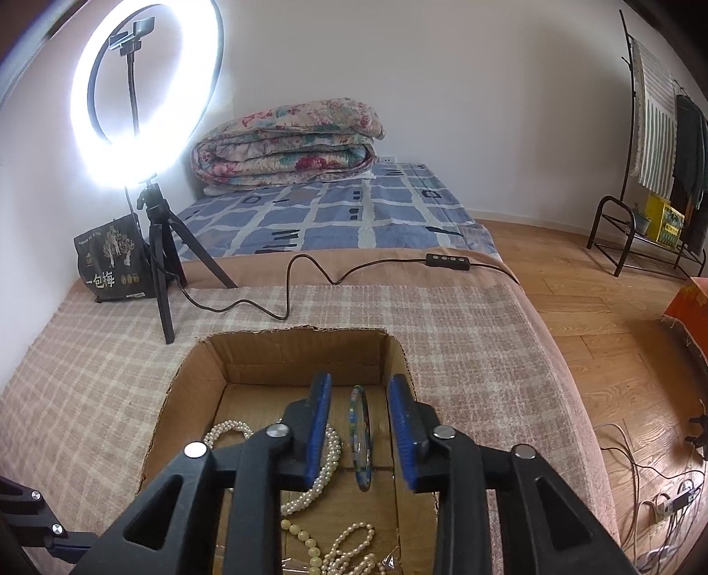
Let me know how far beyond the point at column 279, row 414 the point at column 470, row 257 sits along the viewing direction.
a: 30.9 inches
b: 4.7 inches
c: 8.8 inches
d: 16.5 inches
c
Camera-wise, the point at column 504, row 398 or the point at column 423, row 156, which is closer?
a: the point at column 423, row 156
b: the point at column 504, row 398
b
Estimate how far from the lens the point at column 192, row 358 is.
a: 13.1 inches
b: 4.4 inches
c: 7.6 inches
c
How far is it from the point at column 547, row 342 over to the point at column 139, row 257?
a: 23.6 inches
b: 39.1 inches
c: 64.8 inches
a
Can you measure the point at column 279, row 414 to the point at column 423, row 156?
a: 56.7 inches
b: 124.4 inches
a
